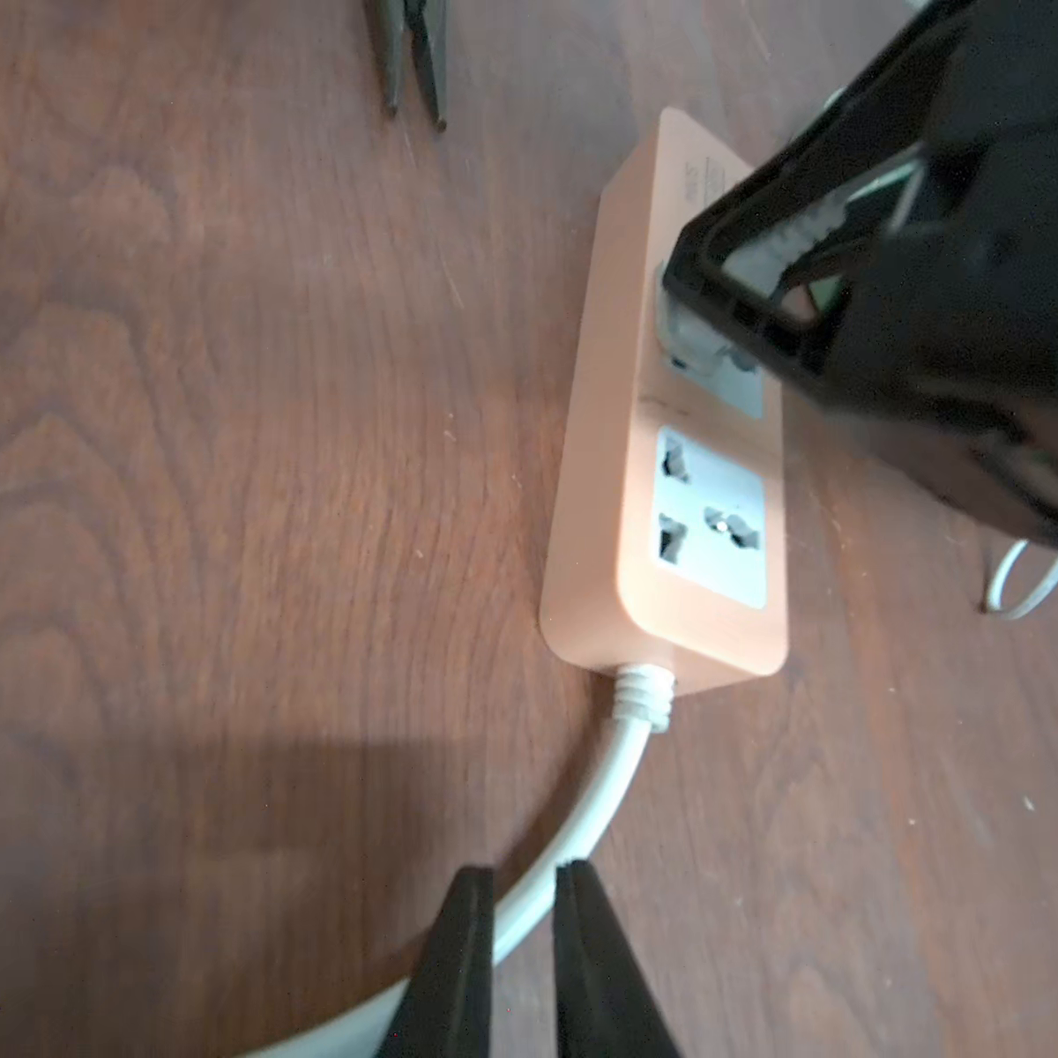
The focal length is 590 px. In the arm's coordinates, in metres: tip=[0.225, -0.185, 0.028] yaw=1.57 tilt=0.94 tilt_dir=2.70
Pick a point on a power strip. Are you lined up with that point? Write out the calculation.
Power strip: at (662, 578)
Where the gripper would land if lowered vertically: (473, 854)
Error right in the image ≈ 0.024 m
Error up in the image ≈ 0.046 m
Image right, in the arm's axes = (cos(yaw), sin(yaw)) = (cos(1.57), sin(1.57)) = (0.001, 1.000)
Image up, in the arm's axes = (-sin(yaw), cos(yaw)) = (-1.000, 0.001)
Move = error right × image right + error up × image up = 0.024 × (0.001, 1.000) + 0.046 × (-1.000, 0.001) = (-0.046, 0.024) m
Goal = tip + move = (0.225, -0.185) + (-0.046, 0.024) = (0.179, -0.161) m
Length of the move = √((-0.046)² + 0.024²) = 0.052 m
Lined up (within 0.02 m)? 0.052 ≥ 0.02, so no
